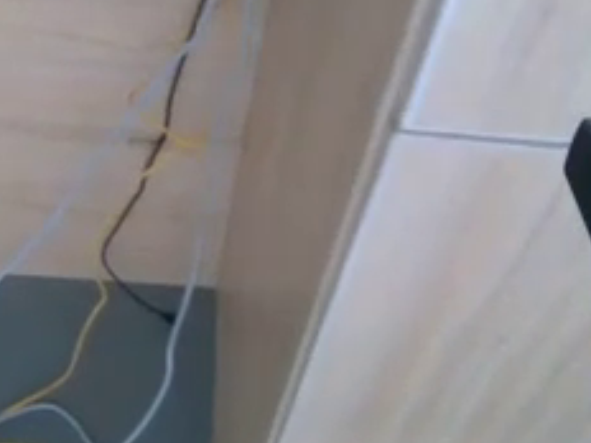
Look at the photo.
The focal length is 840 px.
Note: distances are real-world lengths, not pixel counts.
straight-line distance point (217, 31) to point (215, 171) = 0.22 m
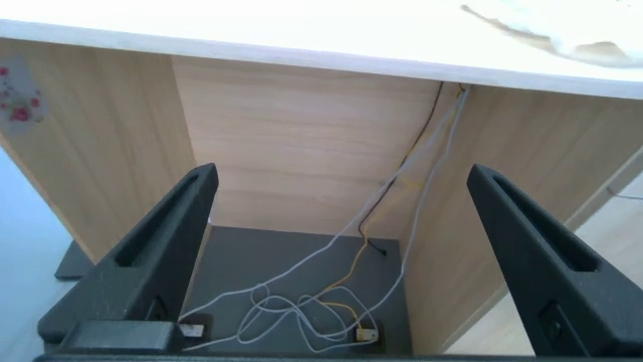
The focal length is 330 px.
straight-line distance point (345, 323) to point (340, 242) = 0.28 m
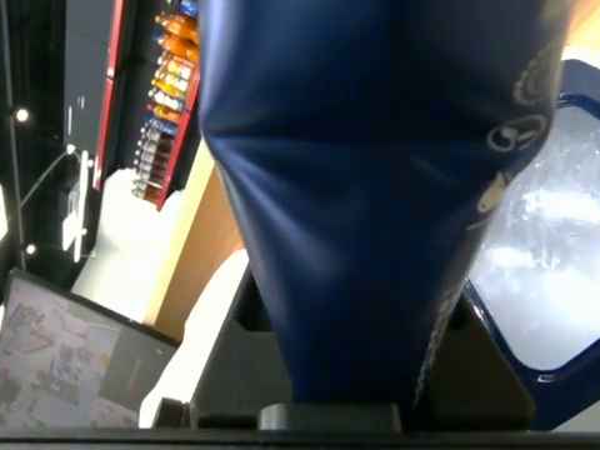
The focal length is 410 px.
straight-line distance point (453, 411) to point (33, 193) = 4.81 m
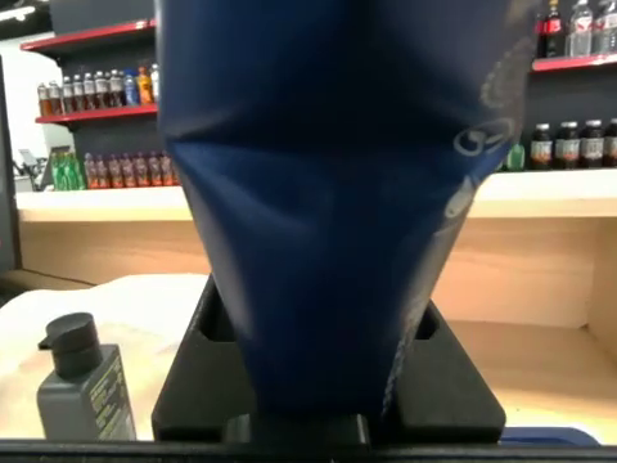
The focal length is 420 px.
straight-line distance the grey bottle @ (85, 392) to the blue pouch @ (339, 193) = 0.28 m
